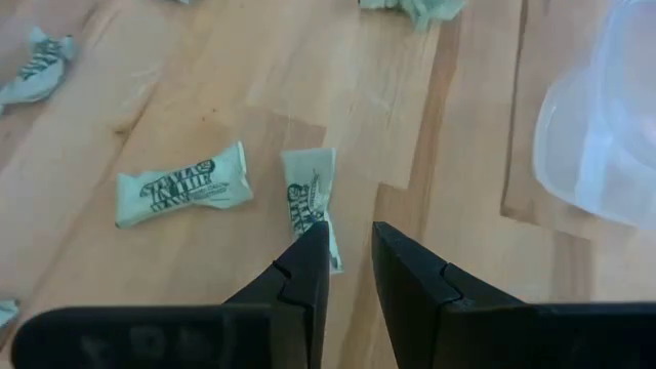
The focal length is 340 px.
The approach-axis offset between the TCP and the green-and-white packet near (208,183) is 3 centimeters.
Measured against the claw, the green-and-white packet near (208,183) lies left.
